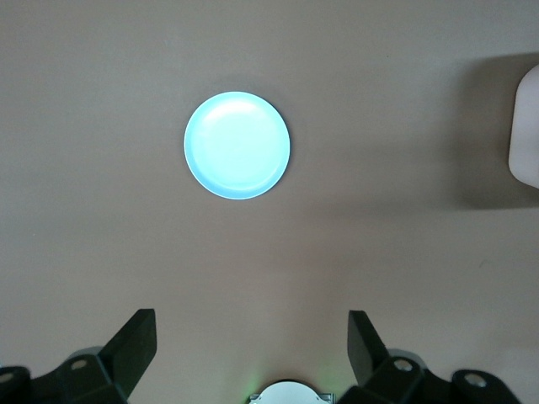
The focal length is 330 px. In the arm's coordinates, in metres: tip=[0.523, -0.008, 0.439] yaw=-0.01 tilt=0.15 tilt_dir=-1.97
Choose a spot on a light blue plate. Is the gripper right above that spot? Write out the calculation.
Light blue plate: pixel (237, 142)
Where the gripper would land: (280, 184)
Offset right in the image ≈ -0.075 m
Offset up in the image ≈ 0.077 m
Image right, in the arm's axes = (cos(yaw), sin(yaw)) = (cos(-0.01), sin(-0.01)) = (1.000, -0.010)
Image up, in the arm's axes = (-sin(yaw), cos(yaw)) = (0.010, 1.000)
Move = offset right * image right + offset up * image up = -0.075 * (1.000, -0.010) + 0.077 * (0.010, 1.000) = (-0.074, 0.078) m
New position = tip + move = (0.523, -0.008) + (-0.074, 0.078) = (0.449, 0.070) m
Length of the move = sqrt((-0.074)^2 + 0.078^2) = 0.108 m
Lined up (within 0.02 m)? 0.108 >= 0.02, so no
